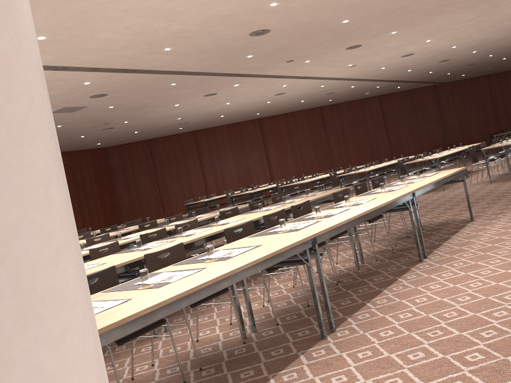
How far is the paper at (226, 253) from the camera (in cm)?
423.4
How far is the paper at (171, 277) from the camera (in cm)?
367.5
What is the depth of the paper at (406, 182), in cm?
748.0
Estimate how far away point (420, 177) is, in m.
8.044
